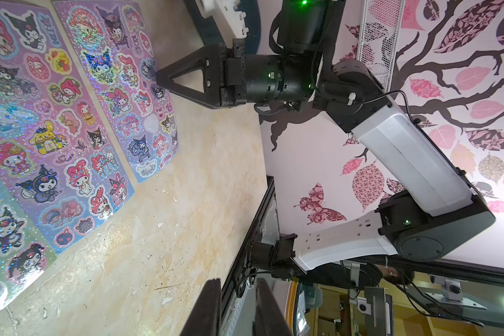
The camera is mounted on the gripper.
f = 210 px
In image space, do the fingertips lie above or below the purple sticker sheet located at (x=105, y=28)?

Below

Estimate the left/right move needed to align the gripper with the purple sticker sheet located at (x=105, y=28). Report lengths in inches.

Left by 5.0 inches

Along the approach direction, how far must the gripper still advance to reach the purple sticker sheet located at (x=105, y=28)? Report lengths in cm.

18.3 centimetres

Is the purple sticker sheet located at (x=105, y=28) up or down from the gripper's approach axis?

Up

